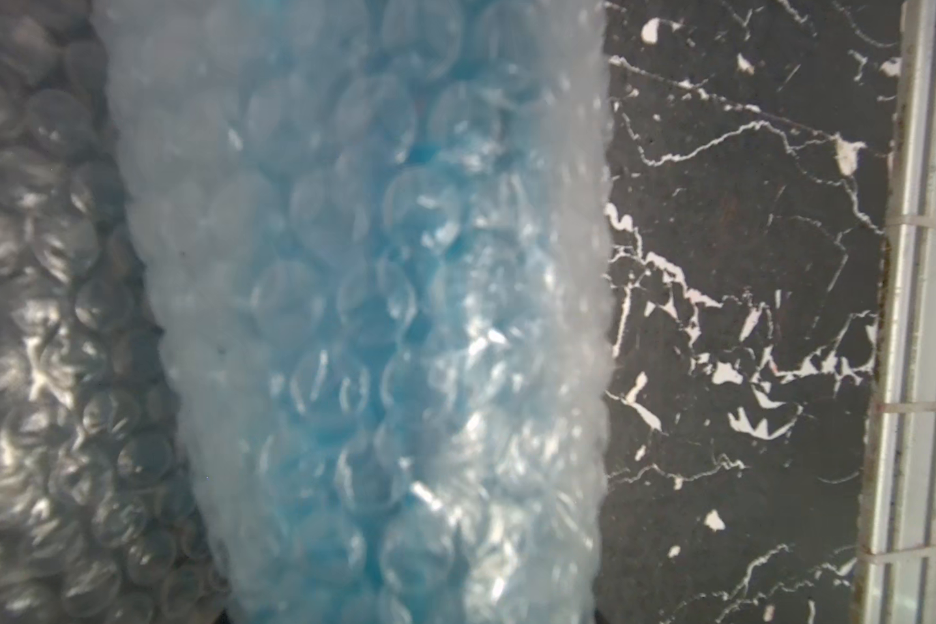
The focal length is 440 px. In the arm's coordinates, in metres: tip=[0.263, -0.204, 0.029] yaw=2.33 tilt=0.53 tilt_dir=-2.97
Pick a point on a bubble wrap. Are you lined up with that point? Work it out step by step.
Bubble wrap: pixel (15, 590)
Where the gripper would land: (390, 545)
Error right in the picture ~ -0.077 m
Error up in the picture ~ 0.004 m
Picture right, in the arm's axes = (cos(yaw), sin(yaw)) = (cos(2.33), sin(2.33)) = (-0.688, 0.725)
Picture up, in the arm's axes = (-sin(yaw), cos(yaw)) = (-0.725, -0.688)
Move = error right * picture right + error up * picture up = -0.077 * (-0.688, 0.725) + 0.004 * (-0.725, -0.688) = (0.050, -0.059) m
Target = tip + move = (0.263, -0.204) + (0.050, -0.059) = (0.313, -0.263) m
Distance to move = sqrt(0.050**2 + (-0.059)**2) = 0.077 m
Lined up (within 0.02 m)? 0.077 >= 0.02, so no
